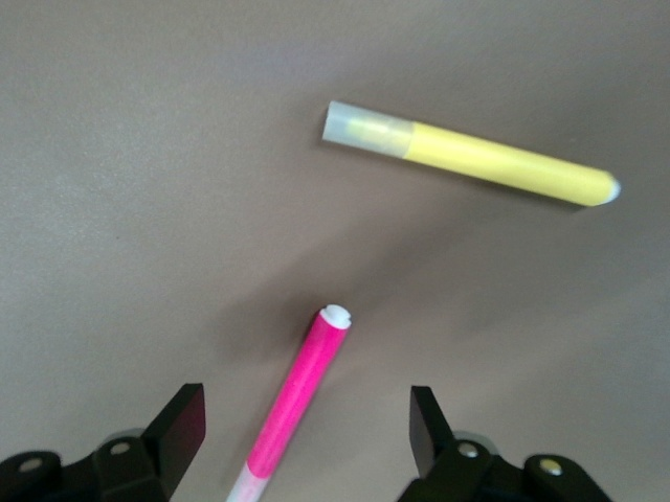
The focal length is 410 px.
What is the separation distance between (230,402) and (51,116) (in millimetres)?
152

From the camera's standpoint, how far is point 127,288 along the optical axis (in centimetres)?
18.6

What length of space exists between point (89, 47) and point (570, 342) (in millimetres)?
261

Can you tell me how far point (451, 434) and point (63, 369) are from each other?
183 millimetres

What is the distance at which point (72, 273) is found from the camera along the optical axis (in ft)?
0.60

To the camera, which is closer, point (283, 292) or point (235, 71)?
point (235, 71)

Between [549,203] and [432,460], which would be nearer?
[432,460]

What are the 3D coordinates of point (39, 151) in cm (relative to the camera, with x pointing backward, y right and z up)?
(-16.6, -12.4, 4.2)

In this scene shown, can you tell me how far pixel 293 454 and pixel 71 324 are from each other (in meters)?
0.13

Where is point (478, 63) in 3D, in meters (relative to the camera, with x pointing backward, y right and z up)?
(-0.170, 0.060, 0.080)

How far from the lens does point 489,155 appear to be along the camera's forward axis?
171 mm

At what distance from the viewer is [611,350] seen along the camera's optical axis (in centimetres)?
21.6

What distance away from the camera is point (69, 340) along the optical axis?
0.19m

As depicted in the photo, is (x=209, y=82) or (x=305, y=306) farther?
(x=305, y=306)

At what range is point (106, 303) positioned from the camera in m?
0.19

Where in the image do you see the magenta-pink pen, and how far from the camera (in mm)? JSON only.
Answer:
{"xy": [298, 392], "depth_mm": 197}

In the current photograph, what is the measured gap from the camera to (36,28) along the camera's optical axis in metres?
0.15

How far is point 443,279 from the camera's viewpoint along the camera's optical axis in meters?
0.20

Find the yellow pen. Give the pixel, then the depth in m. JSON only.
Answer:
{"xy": [471, 155], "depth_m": 0.170}
